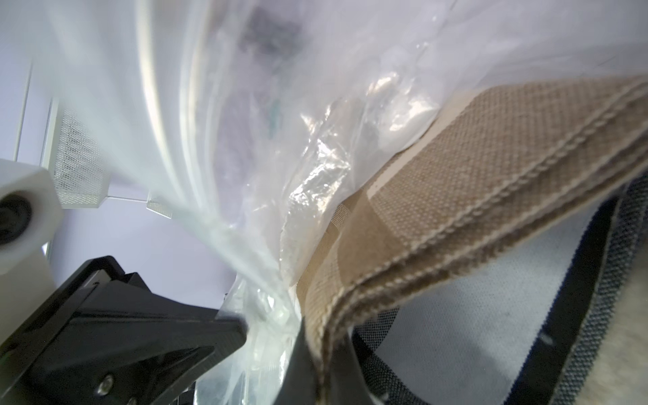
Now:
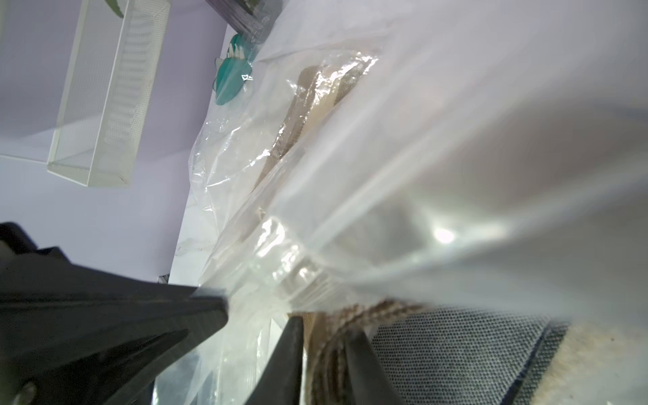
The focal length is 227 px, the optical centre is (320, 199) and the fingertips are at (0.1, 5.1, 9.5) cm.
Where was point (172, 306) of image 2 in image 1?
[201, 325]
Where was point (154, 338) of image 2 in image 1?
[192, 350]
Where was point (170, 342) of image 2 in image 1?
[202, 355]
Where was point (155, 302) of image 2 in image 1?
[188, 322]
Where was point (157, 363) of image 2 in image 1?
[192, 372]
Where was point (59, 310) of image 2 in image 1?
[124, 324]
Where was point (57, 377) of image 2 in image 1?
[128, 372]
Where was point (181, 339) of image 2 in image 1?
[209, 353]
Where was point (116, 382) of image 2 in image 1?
[166, 383]
